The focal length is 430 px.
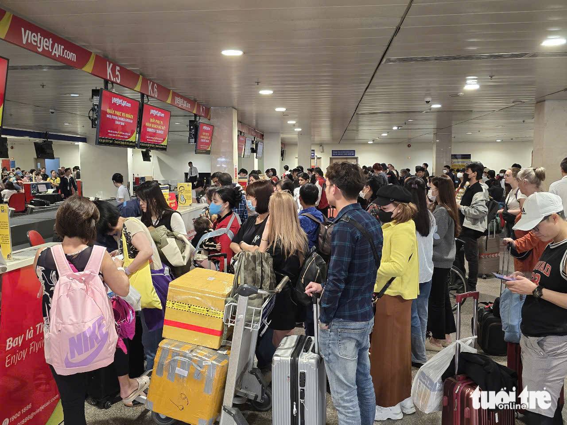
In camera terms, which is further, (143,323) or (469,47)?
(469,47)

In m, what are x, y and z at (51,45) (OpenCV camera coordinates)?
(-2.60, -1.87, 4.81)

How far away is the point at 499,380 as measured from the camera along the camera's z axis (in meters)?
2.45

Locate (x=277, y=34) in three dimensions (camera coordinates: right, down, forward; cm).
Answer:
(-7, -202, 487)

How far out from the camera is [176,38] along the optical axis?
5.05 metres

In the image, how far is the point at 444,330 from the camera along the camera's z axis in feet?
14.2

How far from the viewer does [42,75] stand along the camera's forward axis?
305 inches

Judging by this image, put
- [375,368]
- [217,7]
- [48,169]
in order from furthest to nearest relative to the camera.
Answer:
[48,169] → [217,7] → [375,368]

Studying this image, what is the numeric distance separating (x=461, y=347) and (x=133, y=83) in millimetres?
6320

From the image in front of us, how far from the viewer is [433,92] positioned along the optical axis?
363 inches

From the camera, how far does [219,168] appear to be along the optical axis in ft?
36.4

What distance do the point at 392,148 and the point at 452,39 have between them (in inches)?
1000

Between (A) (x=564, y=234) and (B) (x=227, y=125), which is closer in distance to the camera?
(A) (x=564, y=234)

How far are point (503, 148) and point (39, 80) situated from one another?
29124 millimetres

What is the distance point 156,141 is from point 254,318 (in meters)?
6.02

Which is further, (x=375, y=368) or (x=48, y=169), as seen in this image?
(x=48, y=169)

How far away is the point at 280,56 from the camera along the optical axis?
19.2 feet

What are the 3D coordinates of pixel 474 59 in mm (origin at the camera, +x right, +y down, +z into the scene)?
(2730, -2198, 6152)

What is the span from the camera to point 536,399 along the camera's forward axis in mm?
2516

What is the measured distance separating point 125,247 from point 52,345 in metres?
0.97

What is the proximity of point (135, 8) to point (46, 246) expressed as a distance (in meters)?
2.37

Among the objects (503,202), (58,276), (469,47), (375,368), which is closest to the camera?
(58,276)

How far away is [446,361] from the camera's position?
259 centimetres
